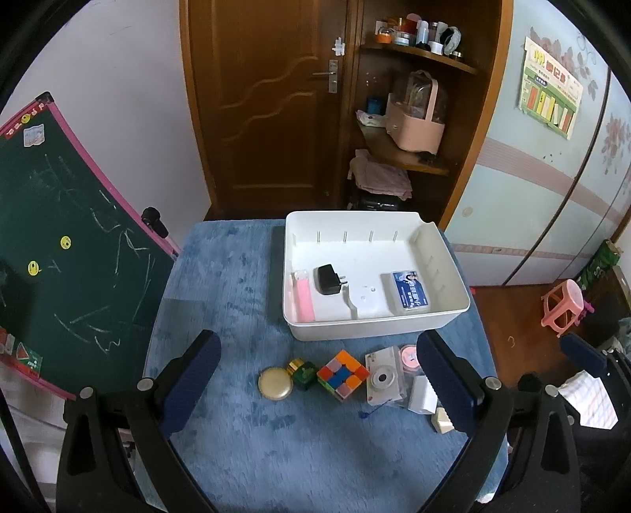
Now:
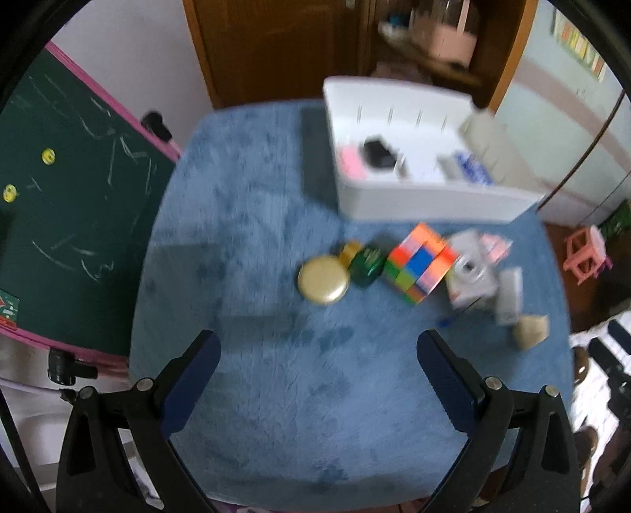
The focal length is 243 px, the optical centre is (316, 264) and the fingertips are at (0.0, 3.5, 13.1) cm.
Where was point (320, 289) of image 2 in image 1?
[273, 390]
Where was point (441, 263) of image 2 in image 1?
[356, 378]
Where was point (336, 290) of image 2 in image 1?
[284, 391]
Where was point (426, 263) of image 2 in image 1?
[344, 377]
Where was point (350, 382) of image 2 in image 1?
[292, 451]
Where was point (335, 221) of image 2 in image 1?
[287, 340]
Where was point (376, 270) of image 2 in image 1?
[311, 380]
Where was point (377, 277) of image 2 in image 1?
[313, 383]
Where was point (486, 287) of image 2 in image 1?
[393, 393]
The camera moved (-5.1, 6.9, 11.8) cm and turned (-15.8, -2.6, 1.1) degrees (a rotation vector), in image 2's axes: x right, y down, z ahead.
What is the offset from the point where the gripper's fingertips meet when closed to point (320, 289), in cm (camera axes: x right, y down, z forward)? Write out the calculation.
Same point in image 1: (273, 390)
Lens distortion: too large to triangulate
Depth by eye ~ 24.8 cm
Right of the camera = (x - centre x) * depth / focal length = (320 - 316) * 24.8 / 243 = 0.4 cm
Down from the camera = (y - centre y) * depth / focal length = (289 - 264) * 24.8 / 243 = 2.6 cm
Offset = (right, down, depth) - fingertips = (0.4, 2.6, 24.8) - (0.0, 3.5, 13.1) = (0.4, -0.9, 11.7) cm
If I closed now, would that point be between the fingertips? no
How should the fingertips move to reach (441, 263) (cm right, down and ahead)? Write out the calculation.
Same point in image 1: (356, 378)
Lens distortion: too large to triangulate
Depth by eye ~ 21.6 cm
Right of the camera ~ 12.2 cm
Down from the camera ~ -0.1 cm
Offset = (right, down, depth) - fingertips = (12.2, -0.1, 21.6) - (0.0, 3.5, 13.1) = (12.2, -3.6, 8.5) cm
If I closed now, would that point be between the fingertips? no
